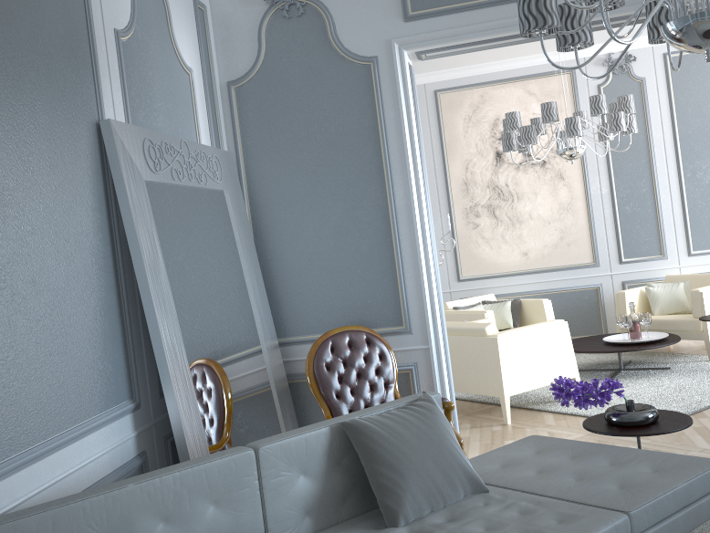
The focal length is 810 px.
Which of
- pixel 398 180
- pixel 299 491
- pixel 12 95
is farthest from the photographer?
pixel 398 180

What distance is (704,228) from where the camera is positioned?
7399 mm

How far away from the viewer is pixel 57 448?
2.37m

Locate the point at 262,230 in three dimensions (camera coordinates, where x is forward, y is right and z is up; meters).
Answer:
(4.31, -0.50, 0.19)

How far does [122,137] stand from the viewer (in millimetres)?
2912

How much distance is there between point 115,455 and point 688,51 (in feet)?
7.19

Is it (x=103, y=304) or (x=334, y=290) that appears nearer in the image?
(x=103, y=304)

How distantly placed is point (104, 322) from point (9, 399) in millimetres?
604

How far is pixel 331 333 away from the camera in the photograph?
4016 millimetres

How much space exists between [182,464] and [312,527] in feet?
1.61

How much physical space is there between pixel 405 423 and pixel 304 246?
179cm

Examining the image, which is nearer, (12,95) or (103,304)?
(12,95)

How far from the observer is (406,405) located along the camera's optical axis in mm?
2811

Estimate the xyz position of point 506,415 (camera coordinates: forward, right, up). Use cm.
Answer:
(510, 94, -92)

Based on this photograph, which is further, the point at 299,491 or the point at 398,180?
the point at 398,180

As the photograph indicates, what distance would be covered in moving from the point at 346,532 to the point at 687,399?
3436 mm

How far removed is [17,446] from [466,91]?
245 inches

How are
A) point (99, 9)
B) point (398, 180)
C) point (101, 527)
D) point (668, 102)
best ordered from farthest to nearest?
1. point (668, 102)
2. point (398, 180)
3. point (99, 9)
4. point (101, 527)

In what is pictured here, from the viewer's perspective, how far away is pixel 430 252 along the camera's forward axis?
4189mm

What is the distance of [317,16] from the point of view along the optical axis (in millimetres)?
4207

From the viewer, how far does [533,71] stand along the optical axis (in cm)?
757

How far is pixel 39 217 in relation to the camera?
7.92 ft

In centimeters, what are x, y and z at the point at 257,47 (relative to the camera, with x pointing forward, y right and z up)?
(427, -52, 117)
